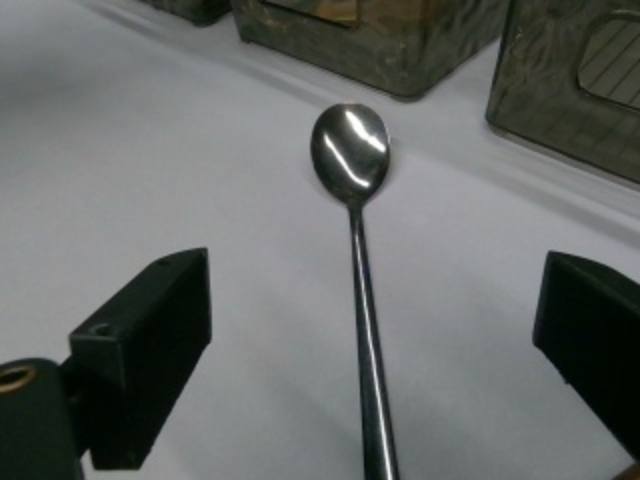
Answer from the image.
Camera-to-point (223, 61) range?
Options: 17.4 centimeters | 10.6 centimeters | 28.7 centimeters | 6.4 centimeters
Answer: 28.7 centimeters
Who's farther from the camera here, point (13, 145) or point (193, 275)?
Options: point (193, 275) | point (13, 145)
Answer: point (13, 145)
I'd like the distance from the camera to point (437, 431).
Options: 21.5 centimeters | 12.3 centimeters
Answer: 12.3 centimeters
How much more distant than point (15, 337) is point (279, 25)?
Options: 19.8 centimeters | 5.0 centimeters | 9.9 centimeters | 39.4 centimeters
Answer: 9.9 centimeters
